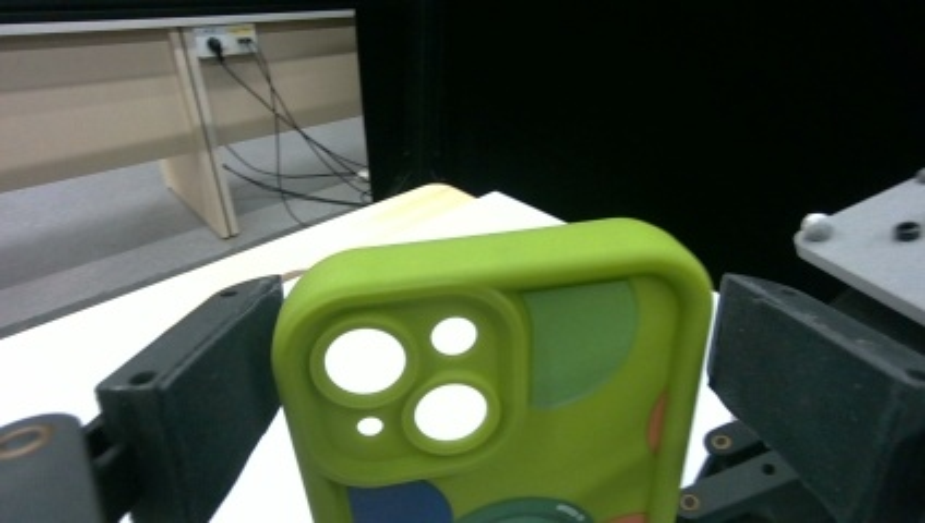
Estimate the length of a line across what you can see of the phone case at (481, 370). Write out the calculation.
Physical span ≈ 7.2 cm
Edges: (273, 370), (699, 370)
Apparent span = 699 - 273 = 426 px
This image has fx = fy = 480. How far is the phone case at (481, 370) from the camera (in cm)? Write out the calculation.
Distance = focal length · physical span / apparent span = 480 · 7.2 / 426 = 8.1 cm
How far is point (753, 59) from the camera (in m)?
0.798
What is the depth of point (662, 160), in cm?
97.8
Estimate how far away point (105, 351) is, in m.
0.347
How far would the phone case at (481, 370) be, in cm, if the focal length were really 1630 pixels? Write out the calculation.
Distance = focal length · physical span / apparent span = 1630 · 7.2 / 426 = 27.5 cm
